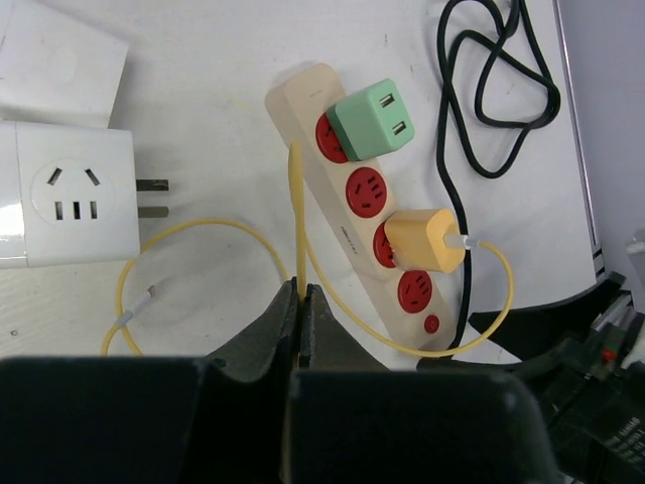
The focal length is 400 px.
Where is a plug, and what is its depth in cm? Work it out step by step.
Location: (424, 237)
Endpoints: (389, 242), (469, 240)
Apparent size = √((469 - 389)² + (242 - 240)²) = 80 px
True size ≈ 5.5 cm
Distance from the camera = focal length · true size / apparent size = 400 · 5.5 / 80 = 27.5 cm
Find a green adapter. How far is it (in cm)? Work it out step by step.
Location: (370, 121)
Endpoints: (338, 137), (405, 108)
Apparent size = √((405 - 338)² + (137 - 108)²) = 73 px
True size ≈ 4.7 cm
Distance from the camera = focal length · true size / apparent size = 400 · 4.7 / 73 = 25.8 cm
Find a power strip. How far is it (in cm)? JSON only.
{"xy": [353, 192], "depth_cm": 27.8}
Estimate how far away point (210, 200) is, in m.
0.255
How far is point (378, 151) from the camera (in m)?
0.246
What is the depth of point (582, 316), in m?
0.293
